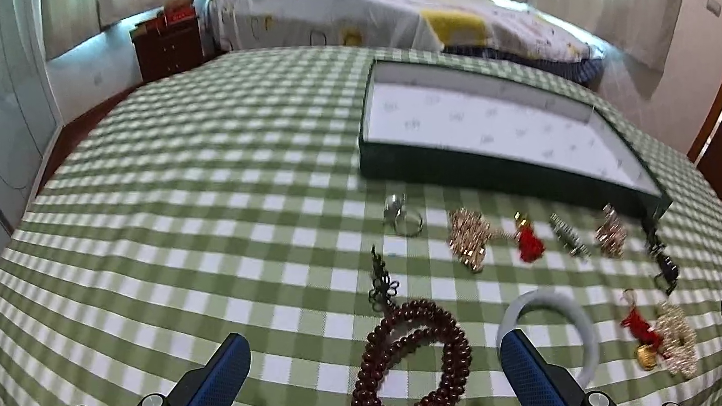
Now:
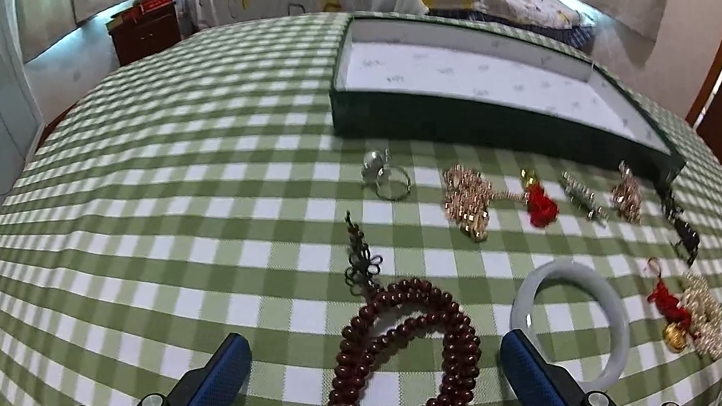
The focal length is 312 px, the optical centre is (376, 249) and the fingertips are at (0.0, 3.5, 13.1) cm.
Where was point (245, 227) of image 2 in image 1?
[286, 252]
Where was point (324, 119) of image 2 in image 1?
[351, 160]
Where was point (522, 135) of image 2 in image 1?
[519, 182]
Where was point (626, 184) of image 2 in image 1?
[610, 224]
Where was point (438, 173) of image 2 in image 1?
[445, 214]
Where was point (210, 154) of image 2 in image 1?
[251, 184]
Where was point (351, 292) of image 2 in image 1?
[373, 308]
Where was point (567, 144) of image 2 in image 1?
[559, 189]
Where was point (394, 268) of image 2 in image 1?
[407, 291]
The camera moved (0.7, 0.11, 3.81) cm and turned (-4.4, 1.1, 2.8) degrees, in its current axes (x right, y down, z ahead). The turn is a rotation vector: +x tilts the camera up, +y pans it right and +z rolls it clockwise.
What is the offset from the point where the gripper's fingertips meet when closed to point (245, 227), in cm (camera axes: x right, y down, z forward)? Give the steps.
Match in image 1: (286, 252)
Lens distortion: too large to triangulate
Depth ≈ 14.8 cm
Right of the camera ≈ -6.6 cm
Down from the camera ≈ -1.1 cm
From the fingertips = (right, down, depth) - fingertips = (-6.6, -1.1, 14.8) - (0.0, 3.5, 13.1) = (-6.6, -4.6, 1.7) cm
Between the fingers? no
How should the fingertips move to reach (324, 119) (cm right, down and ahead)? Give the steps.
Match in image 1: (351, 160)
Lens distortion: too large to triangulate
Depth ≈ 20.6 cm
Right of the camera ≈ -3.7 cm
Down from the camera ≈ -9.2 cm
From the fingertips = (right, down, depth) - fingertips = (-3.7, -9.2, 20.6) - (0.0, 3.5, 13.1) = (-3.7, -12.7, 7.5) cm
Between the fingers? no
